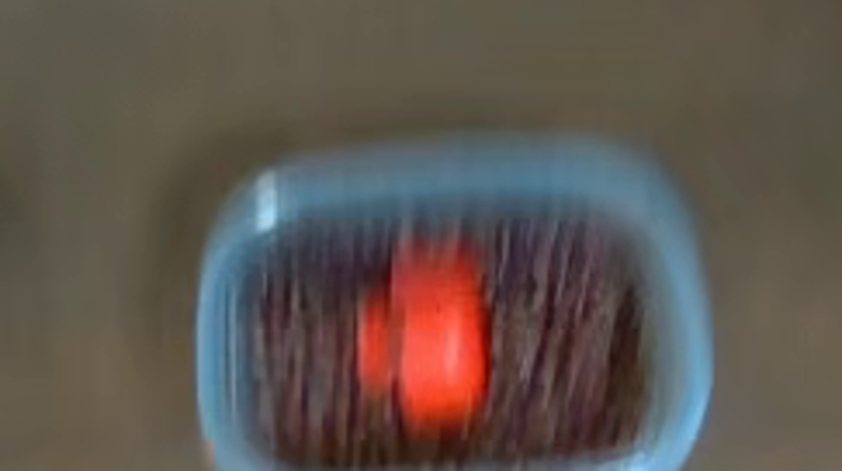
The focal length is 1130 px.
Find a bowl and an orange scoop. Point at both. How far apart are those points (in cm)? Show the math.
Bowl: at (448, 178), depth ≈ 39.3 cm
Orange scoop: at (424, 330), depth ≈ 37.5 cm
Gap in the image plane ≈ 5.1 cm
Depth gap = 39.3 - 37.5 = 1.8 cm
Distance = √(gap in the image plane² + depth gap²) = √(5.1² + 1.8²) = 5.4 cm
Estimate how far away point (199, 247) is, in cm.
46.2
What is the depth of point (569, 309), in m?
0.392
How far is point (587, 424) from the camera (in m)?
0.376
